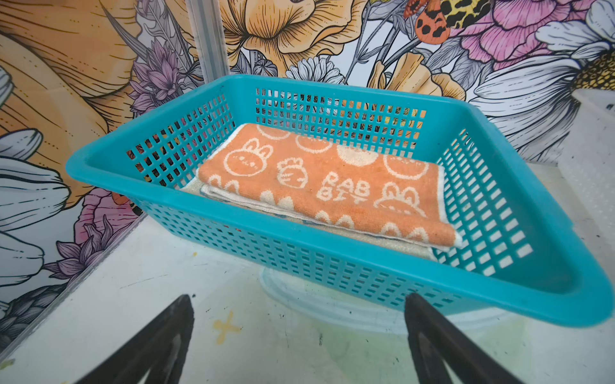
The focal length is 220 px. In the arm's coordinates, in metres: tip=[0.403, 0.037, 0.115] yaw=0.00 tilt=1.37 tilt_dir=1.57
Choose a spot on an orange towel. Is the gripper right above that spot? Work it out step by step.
Orange towel: at (319, 186)
Where the gripper would land: (296, 378)
Error right in the image ≈ 0.025 m
Error up in the image ≈ 0.144 m
Image right, in the arm's axes = (cos(yaw), sin(yaw)) = (cos(0.00), sin(0.00)) = (1.000, 0.000)
Image up, in the arm's axes = (-sin(yaw), cos(yaw)) = (0.000, 1.000)
Move = error right * image right + error up * image up = 0.025 * (1.000, 0.000) + 0.144 * (0.000, 1.000) = (0.025, 0.144) m
Goal = tip + move = (0.403, 0.037) + (0.025, 0.144) = (0.428, 0.181) m
Length of the move = sqrt(0.025^2 + 0.144^2) = 0.146 m
Lined up (within 0.02 m)? 0.146 >= 0.02, so no
